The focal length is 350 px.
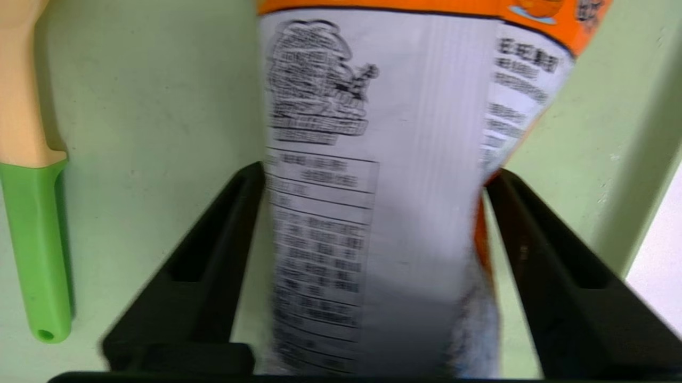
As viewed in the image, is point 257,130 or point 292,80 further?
point 257,130

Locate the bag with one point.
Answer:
(383, 133)

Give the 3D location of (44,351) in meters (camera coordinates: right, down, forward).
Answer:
(-0.129, 0.068, 0.148)

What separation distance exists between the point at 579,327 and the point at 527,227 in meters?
0.027

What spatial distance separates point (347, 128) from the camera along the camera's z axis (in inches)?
2.86

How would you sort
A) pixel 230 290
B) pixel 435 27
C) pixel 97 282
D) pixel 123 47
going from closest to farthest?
pixel 435 27 → pixel 230 290 → pixel 123 47 → pixel 97 282

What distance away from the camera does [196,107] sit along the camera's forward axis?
11.6 centimetres

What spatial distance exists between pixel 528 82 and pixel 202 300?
7.7 centimetres

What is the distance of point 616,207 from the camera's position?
0.130m

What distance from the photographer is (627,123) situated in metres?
0.120

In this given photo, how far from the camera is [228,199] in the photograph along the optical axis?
0.312 feet

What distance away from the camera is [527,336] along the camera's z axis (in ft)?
0.489

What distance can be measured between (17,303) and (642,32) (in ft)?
0.822

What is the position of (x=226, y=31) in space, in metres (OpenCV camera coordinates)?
(-0.037, -0.051, 0.108)

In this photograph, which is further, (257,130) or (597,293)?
(257,130)

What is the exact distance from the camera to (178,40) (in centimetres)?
10.9

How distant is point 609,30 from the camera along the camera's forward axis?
0.110 metres

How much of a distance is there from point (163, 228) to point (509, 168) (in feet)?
0.426
